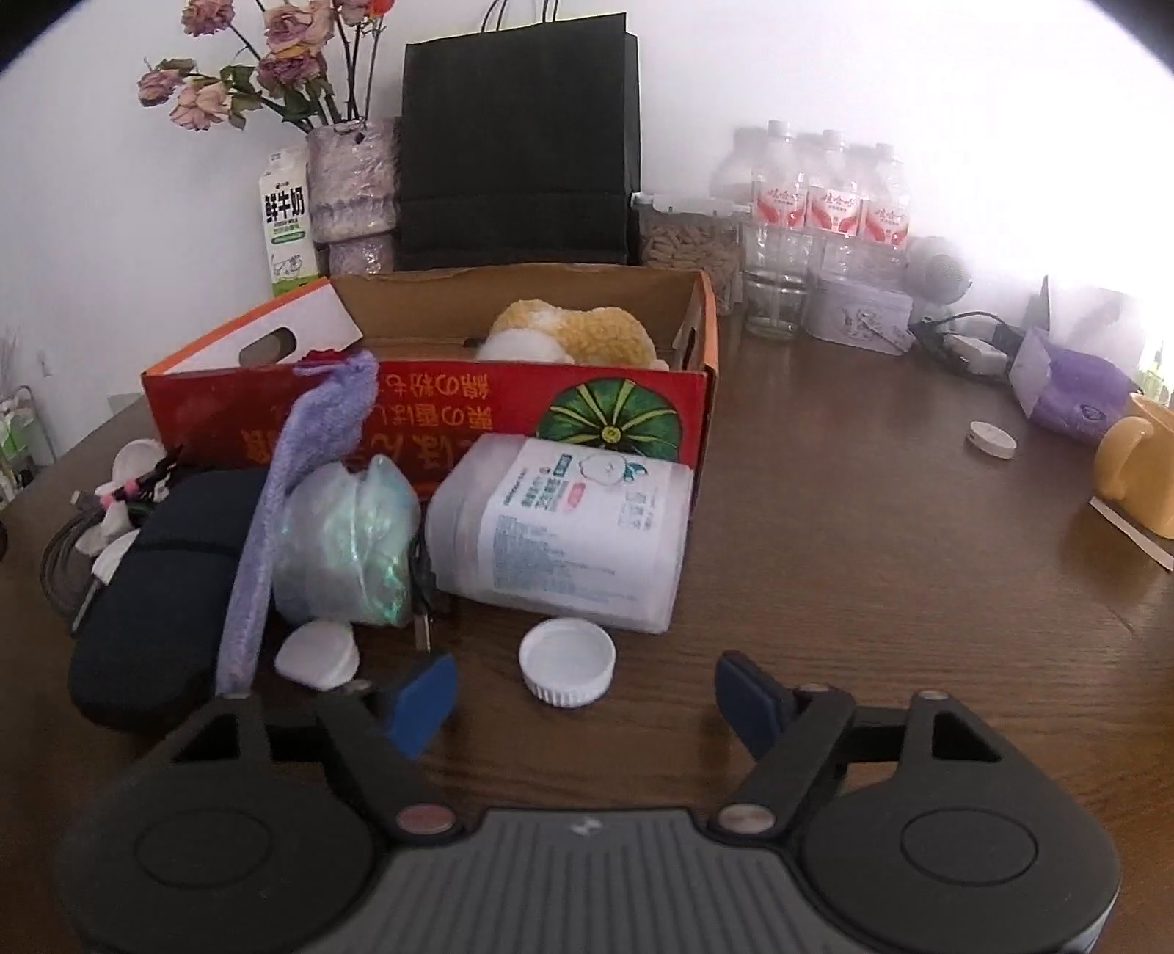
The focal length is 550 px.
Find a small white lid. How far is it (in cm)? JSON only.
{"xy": [564, 657], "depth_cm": 17.1}
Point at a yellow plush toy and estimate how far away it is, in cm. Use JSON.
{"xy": [601, 336], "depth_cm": 31.2}
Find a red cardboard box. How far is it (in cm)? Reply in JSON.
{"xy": [221, 405], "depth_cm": 24.0}
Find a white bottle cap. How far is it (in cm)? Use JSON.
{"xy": [320, 654], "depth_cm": 15.7}
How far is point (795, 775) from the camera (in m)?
0.064
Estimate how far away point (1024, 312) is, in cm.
50.4
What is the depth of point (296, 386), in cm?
22.6
